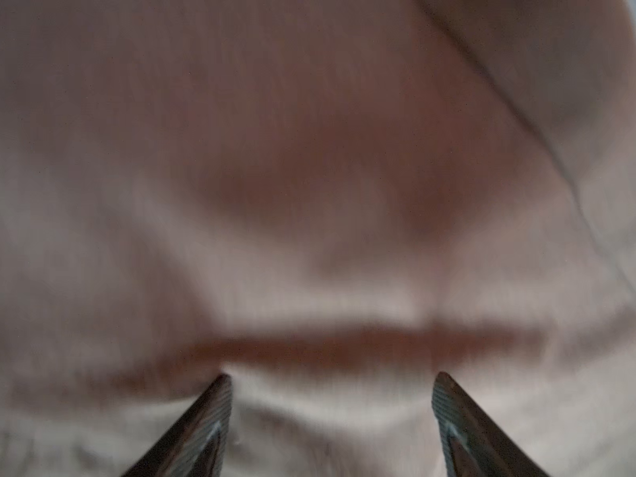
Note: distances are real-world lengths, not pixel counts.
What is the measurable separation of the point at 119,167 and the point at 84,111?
12 millimetres

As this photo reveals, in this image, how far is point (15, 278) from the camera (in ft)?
0.263

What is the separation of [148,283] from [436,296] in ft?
0.334

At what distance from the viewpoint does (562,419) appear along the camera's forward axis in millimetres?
164

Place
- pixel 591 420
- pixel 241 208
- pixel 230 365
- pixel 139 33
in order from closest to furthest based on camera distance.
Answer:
pixel 139 33 → pixel 241 208 → pixel 230 365 → pixel 591 420

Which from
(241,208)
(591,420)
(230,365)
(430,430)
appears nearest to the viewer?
(241,208)

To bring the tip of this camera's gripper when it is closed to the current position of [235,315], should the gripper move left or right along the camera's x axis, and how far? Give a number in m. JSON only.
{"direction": "left", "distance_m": 0.033}

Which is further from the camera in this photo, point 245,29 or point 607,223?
point 607,223

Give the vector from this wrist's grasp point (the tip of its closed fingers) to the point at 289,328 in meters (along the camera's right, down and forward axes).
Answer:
(-0.015, -0.019, 0.007)

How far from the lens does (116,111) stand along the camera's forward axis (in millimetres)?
64

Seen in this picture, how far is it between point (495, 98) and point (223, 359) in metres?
0.121

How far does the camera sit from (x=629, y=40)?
0.224 ft

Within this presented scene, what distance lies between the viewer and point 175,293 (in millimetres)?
89

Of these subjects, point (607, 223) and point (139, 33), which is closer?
point (139, 33)

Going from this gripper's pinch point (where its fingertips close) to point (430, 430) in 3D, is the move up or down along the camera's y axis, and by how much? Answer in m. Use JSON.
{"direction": "down", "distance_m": 0.049}

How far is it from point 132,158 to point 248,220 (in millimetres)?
31

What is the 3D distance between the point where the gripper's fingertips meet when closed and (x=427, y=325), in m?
0.048

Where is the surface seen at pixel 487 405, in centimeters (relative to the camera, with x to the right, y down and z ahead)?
(9.5, 8.7, 14.4)

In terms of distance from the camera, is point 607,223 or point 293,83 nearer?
point 293,83

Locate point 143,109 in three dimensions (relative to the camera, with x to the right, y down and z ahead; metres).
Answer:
(-0.040, -0.028, 0.064)

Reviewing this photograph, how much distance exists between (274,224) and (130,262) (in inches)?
1.69

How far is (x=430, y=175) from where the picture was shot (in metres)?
0.080

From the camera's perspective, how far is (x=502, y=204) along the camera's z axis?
3.45 inches

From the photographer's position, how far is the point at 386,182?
7.9 cm

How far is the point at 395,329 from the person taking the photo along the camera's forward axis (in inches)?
4.31

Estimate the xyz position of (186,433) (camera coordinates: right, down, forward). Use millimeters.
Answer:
(-33, 47, 71)

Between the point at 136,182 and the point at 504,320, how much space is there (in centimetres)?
14.6
